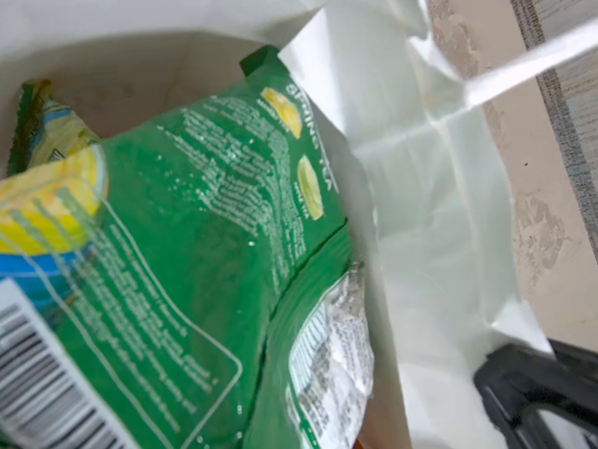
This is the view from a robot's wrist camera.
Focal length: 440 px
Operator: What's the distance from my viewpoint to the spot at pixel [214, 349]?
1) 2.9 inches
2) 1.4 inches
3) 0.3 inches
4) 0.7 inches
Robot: 1
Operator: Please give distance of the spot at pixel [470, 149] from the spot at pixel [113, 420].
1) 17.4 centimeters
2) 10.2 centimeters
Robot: 2
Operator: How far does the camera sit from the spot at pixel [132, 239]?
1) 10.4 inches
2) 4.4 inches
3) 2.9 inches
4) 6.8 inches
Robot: 3
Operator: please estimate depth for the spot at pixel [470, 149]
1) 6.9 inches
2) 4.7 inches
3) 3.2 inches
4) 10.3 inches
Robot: 2
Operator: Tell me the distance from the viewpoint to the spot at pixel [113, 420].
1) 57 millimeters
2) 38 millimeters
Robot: 1
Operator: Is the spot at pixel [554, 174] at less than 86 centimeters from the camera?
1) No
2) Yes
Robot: 2
